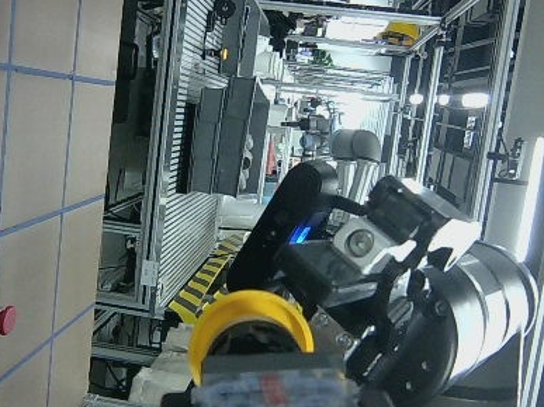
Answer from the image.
Operator: Depth estimate for the spot at pixel (252, 263), please. Tell me briefly.
Robot: Depth: 14.0 inches.
Operator: Measure the spot at pixel (440, 327) to the spot at pixel (450, 215), straight line. Tell me briefly.
Robot: Somewhere around 2.7 inches.
Operator: the spot at pixel (440, 327) further from lens than the spot at pixel (0, 287)
Return a boolean.
Robot: false
Operator: Camera-wise, the spot at pixel (207, 28) or the spot at pixel (401, 294), which is closer? Answer in a sentence.
Robot: It looks like the spot at pixel (401, 294) is nearer.
